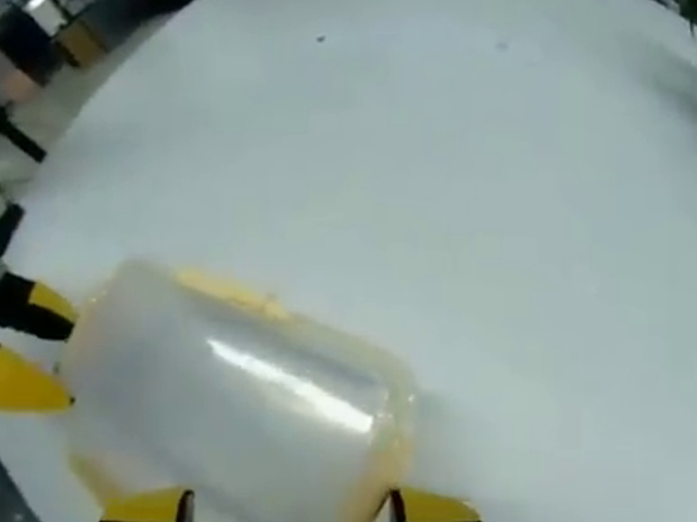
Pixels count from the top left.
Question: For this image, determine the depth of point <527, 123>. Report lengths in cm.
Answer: 25.5

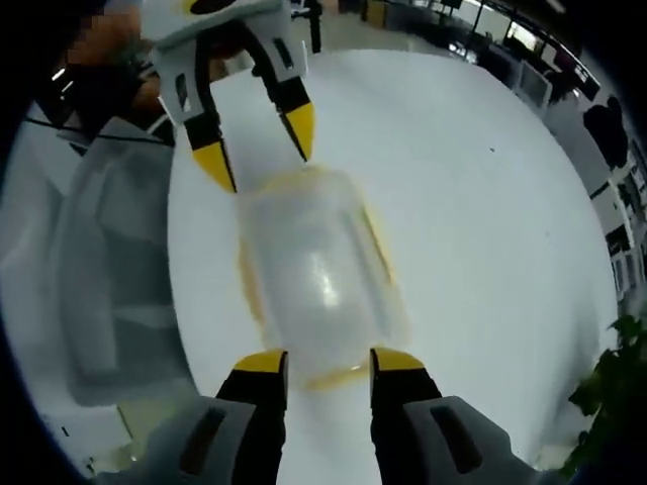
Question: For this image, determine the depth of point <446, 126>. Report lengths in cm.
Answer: 31.4

